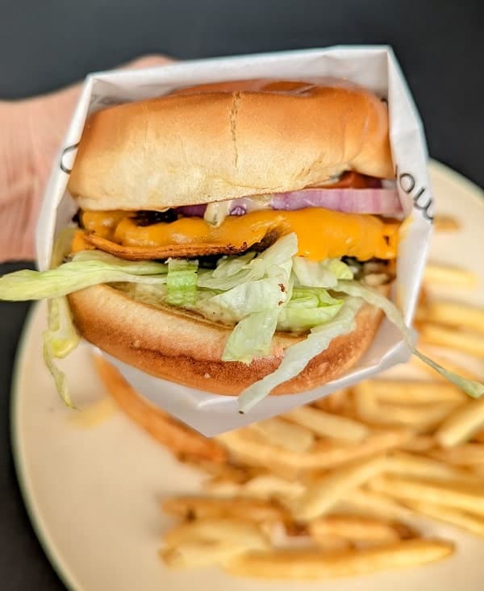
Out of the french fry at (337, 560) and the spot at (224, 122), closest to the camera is the spot at (224, 122).
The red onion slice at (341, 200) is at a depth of 33.0 centimetres.
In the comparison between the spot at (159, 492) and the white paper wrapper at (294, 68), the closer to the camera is the white paper wrapper at (294, 68).
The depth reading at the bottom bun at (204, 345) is 31.3 centimetres.
